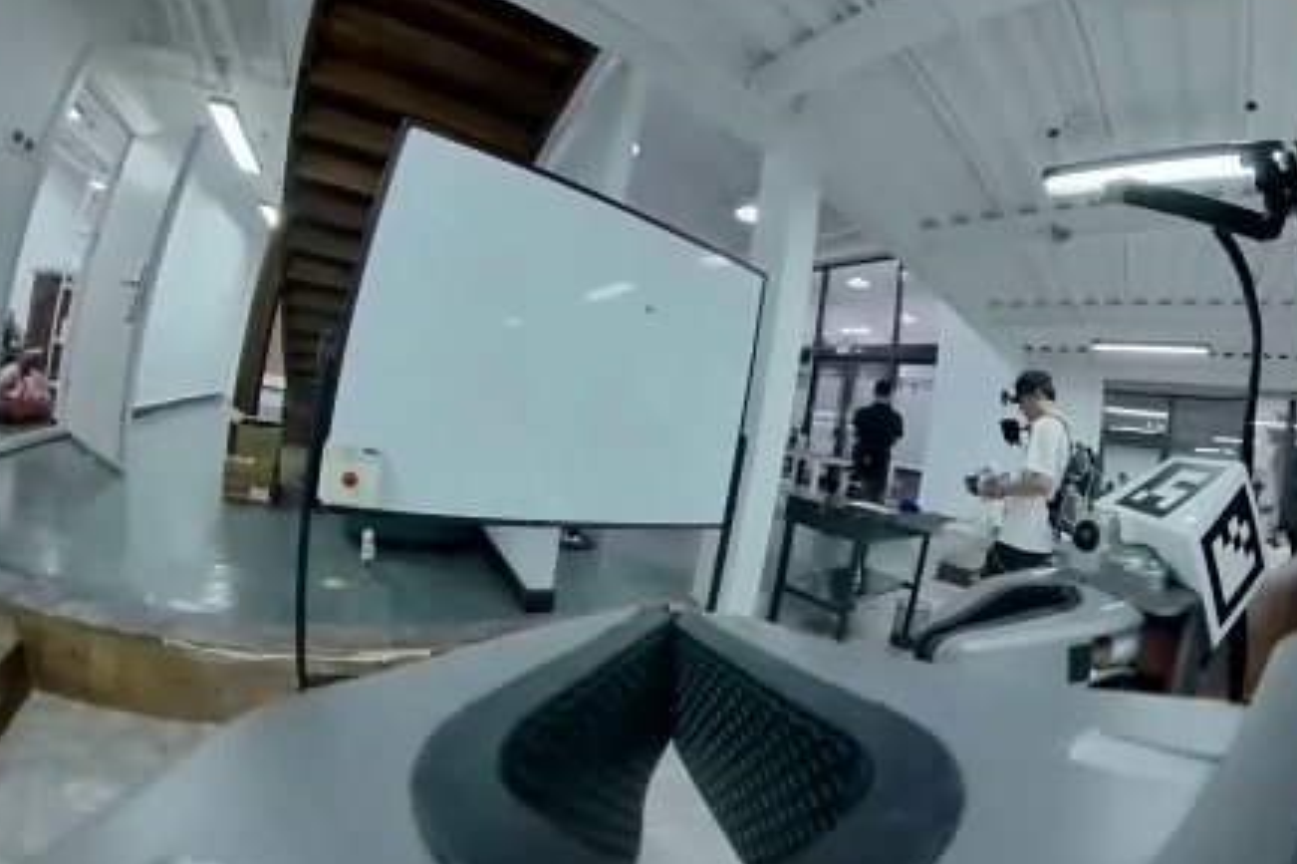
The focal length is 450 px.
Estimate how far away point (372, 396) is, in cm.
87.4
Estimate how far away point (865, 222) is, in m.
2.748
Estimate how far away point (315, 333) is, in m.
2.819
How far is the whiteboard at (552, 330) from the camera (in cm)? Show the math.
True span: about 87.3 cm
Opposite edges: (518, 520), (578, 190)
Span in the image = sqrt((578 - 518)^2 + (520 - 190)^2) = 335 px
Depth = focal length * true span / span in the image = 450 * 87.3 / 335 = 117.3 cm
